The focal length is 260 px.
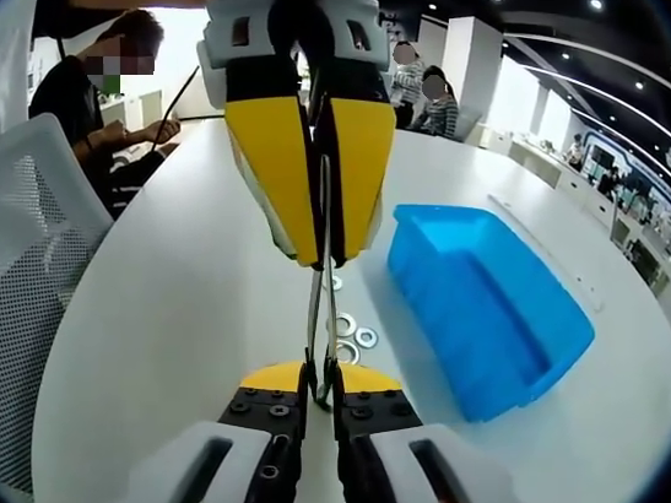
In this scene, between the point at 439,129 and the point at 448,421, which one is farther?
the point at 439,129

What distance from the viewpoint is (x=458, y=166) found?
0.54 meters

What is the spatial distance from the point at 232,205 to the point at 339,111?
0.737ft

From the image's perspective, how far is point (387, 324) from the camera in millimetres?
172

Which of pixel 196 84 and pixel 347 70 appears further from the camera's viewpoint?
pixel 196 84

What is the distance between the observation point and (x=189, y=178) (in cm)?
30.0

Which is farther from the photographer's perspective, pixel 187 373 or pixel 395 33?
pixel 395 33

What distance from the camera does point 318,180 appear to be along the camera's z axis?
2.59 inches

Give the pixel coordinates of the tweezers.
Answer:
(318, 322)

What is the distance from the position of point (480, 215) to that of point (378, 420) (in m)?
0.23

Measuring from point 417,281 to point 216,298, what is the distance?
0.14 m

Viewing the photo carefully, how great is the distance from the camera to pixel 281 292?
181mm

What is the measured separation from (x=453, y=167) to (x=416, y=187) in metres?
0.22

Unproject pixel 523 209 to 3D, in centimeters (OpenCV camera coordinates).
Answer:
(37.6, -8.2, 41.5)

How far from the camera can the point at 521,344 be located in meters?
0.17

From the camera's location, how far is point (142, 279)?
6.35 inches

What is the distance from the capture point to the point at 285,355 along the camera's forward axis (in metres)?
0.14

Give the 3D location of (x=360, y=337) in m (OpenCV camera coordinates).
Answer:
(0.016, 0.056, 0.160)
